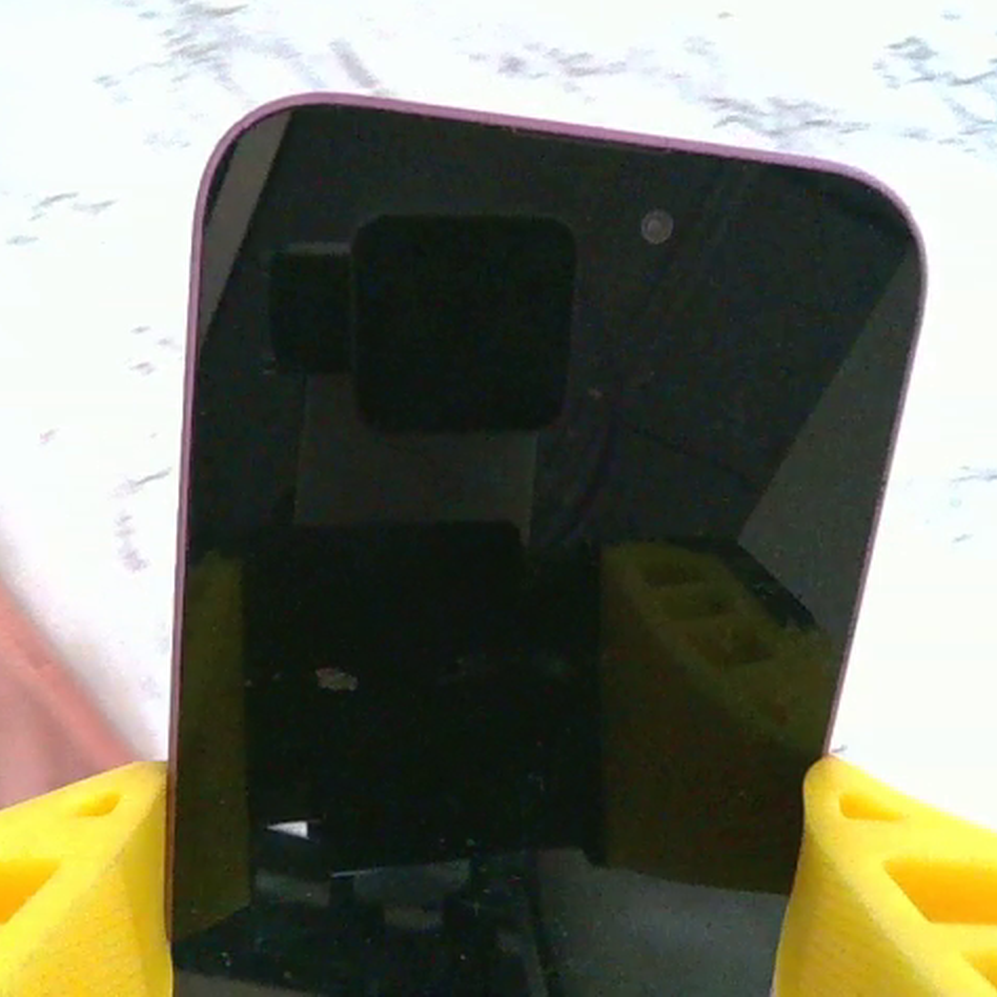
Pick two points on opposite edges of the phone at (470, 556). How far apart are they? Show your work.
Actual size: about 7.0 cm
Edge pixels: (181, 541), (862, 577)
Size in pixels = sqrt((862 - 181)^2 + (577 - 541)^2) = 682 px
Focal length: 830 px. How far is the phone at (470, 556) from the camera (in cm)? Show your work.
Distance from the camera = focal length * actual size / size in pixels = 830 * 7.0 / 682 = 8.5 cm
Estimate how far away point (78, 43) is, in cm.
16.8
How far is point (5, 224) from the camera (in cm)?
17.0
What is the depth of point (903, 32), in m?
0.171
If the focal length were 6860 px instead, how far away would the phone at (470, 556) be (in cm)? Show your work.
Distance from the camera = focal length * actual size / size in pixels = 6860 * 7.0 / 682 = 70.4 cm
